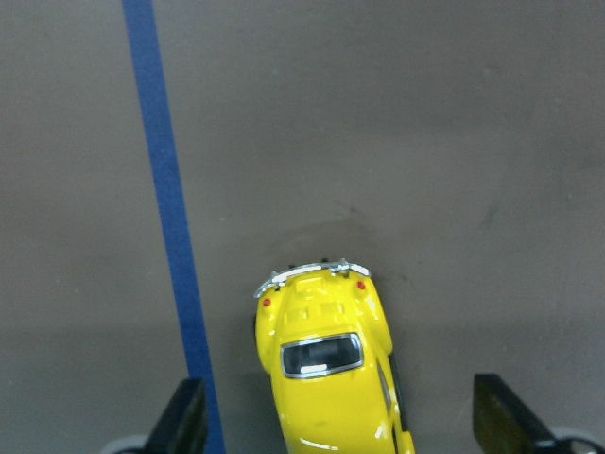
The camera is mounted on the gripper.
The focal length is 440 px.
Prompt: If you measured straight from pixel x=115, y=157 to pixel x=249, y=190 with a ruler, what would you get?
Response: Approximately 5.0 centimetres.

Prompt: Compute the norm of the vector from pixel x=499, y=283 to pixel x=475, y=120.
Response: Approximately 6.0 centimetres.

Prompt: At what distance from the camera does pixel x=360, y=391 appear?
Response: Approximately 13.7 centimetres.

Prompt: depth of pixel x=499, y=283
Response: Approximately 16.0 centimetres.

Prompt: Estimate how far from the lens pixel x=443, y=394 is.
Response: Approximately 17.3 centimetres.

Prompt: Distance between pixel x=443, y=394 and pixel x=360, y=391 please
Response: Approximately 5.4 centimetres.

Prompt: How far does pixel x=115, y=157 lie from the point of view of this shot?
Response: Approximately 15.8 centimetres.

Prompt: What's the distance to pixel x=249, y=190 from the camera position?
Response: Approximately 15.8 centimetres.

